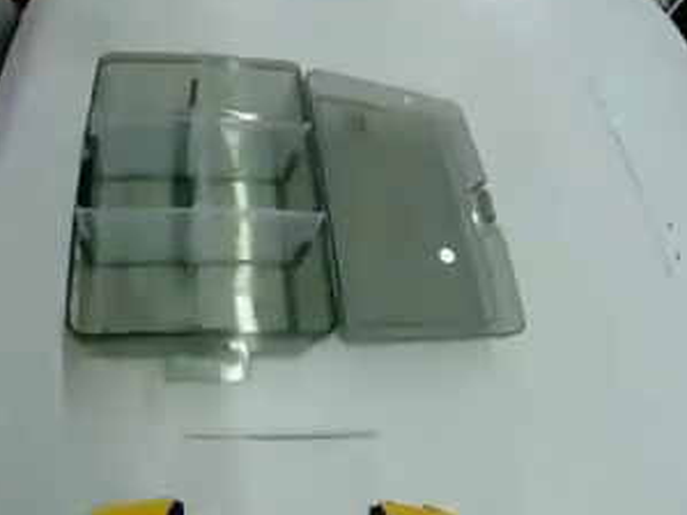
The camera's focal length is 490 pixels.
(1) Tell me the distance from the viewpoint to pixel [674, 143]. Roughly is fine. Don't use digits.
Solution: Twenty-one inches.
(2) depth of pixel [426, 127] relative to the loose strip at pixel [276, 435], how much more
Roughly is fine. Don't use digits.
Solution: Three inches.
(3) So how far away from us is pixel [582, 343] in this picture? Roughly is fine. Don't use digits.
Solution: Thirteen inches.
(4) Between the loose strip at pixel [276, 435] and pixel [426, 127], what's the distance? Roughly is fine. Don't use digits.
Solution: Eight inches.
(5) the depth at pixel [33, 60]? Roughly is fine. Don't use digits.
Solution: Ten inches.
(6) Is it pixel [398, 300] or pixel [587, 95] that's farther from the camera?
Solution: Pixel [587, 95].
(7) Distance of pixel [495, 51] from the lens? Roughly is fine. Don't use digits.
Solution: Seventeen inches.
